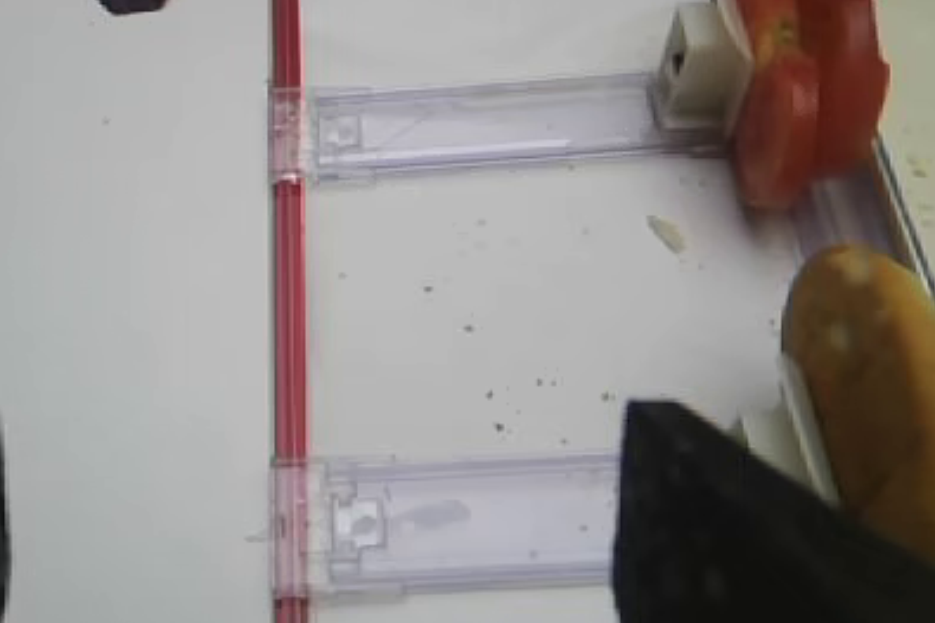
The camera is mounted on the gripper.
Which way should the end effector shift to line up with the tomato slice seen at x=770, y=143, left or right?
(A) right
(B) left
(A)
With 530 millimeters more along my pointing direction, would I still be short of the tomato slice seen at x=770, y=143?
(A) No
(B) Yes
(A)
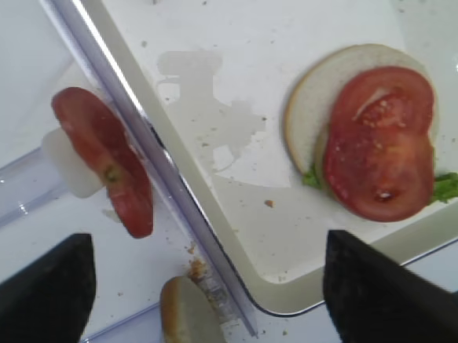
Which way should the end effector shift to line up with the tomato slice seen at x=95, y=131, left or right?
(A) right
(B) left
(B)
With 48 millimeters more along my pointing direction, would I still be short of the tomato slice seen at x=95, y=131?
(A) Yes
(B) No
(A)
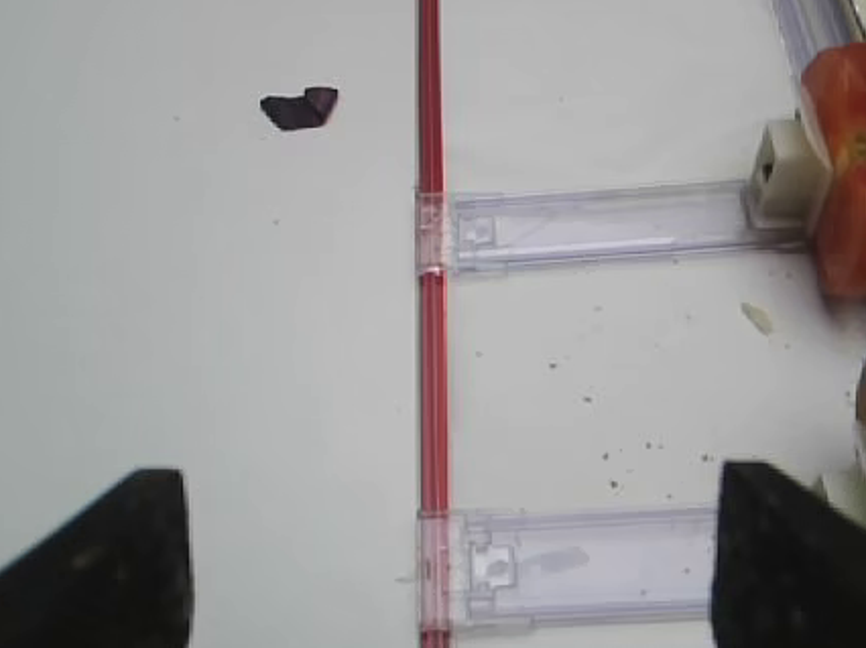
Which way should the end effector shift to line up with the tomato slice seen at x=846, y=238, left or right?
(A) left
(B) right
(B)
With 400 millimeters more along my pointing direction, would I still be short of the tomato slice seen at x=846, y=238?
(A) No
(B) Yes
(A)
